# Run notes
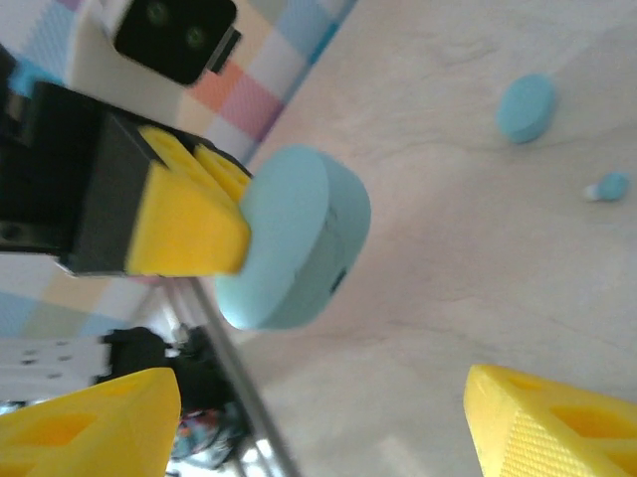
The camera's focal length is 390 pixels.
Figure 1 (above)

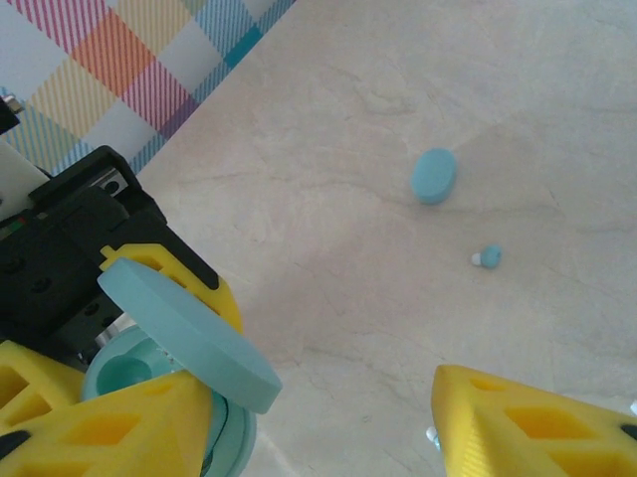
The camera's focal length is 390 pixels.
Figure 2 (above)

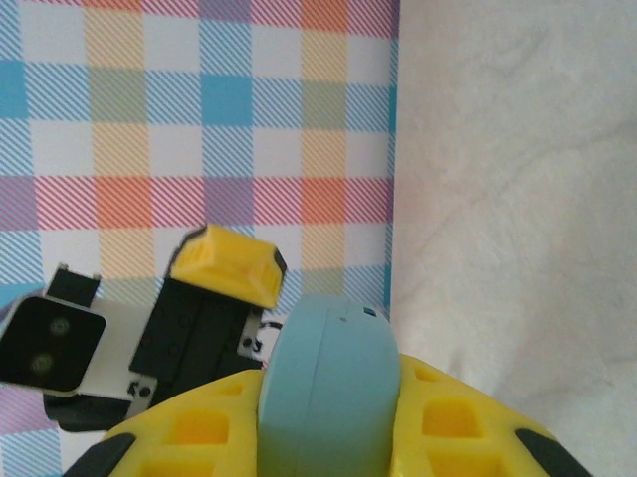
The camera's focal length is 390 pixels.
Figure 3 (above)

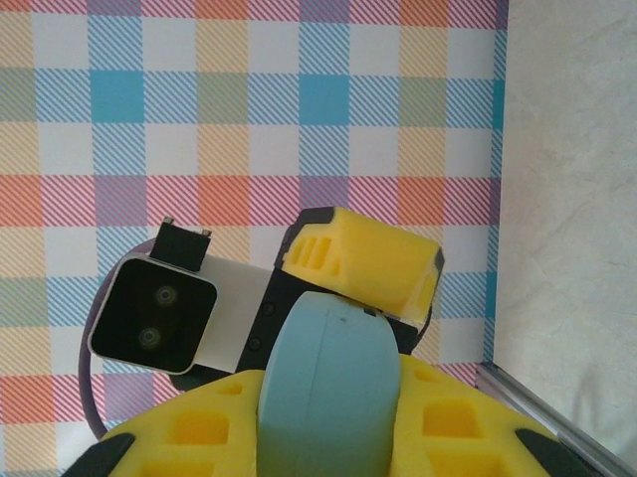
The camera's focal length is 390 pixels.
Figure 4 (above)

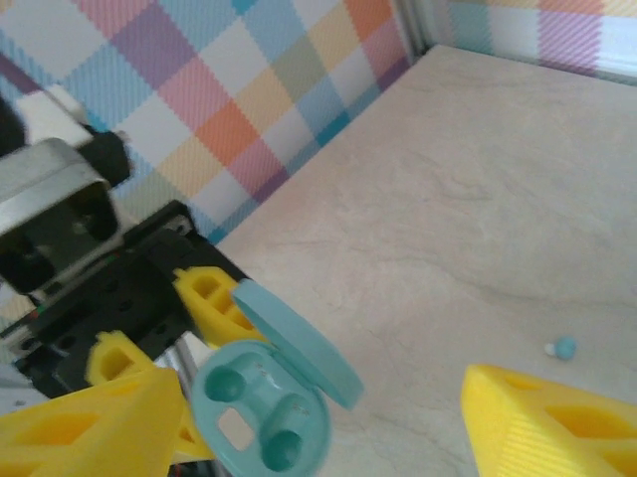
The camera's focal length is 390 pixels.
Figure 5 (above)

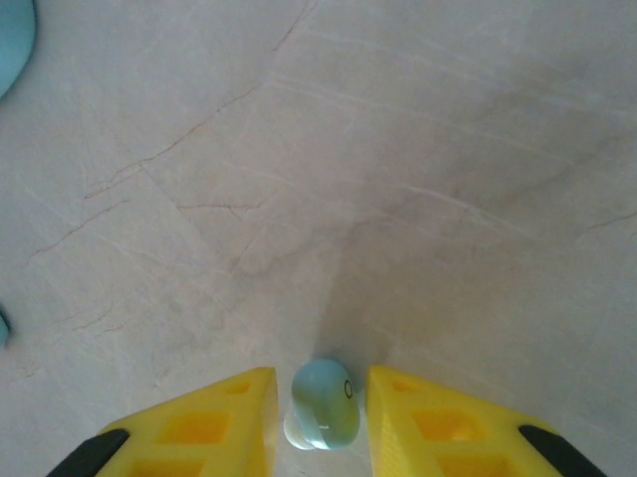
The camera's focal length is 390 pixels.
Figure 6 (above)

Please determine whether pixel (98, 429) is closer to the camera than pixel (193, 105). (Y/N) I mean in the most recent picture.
N.
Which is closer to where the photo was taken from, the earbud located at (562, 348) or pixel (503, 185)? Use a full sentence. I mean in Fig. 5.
Between the earbud located at (562, 348) and pixel (503, 185), the one more in the foreground is the earbud located at (562, 348).
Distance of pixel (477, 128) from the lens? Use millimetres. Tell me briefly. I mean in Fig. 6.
From the lens, pixel (477, 128) is about 73 millimetres away.
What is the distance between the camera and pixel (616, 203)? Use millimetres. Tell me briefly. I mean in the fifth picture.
The range from the camera to pixel (616, 203) is 438 millimetres.
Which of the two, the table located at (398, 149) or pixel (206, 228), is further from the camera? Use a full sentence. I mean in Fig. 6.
Between the table located at (398, 149) and pixel (206, 228), the one lying at greater depth is pixel (206, 228).
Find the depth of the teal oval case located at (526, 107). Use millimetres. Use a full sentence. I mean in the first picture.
From the look of it, the teal oval case located at (526, 107) is 337 millimetres from the camera.
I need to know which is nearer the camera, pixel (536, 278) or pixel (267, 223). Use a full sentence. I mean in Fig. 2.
Weighing pixel (536, 278) against pixel (267, 223) for camera distance, the nearer is pixel (536, 278).
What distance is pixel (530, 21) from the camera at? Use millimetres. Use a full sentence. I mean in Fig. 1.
The estimated depth of pixel (530, 21) from the camera is 399 millimetres.
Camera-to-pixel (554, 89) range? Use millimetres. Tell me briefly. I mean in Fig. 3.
The distance from the camera to pixel (554, 89) is 373 millimetres.
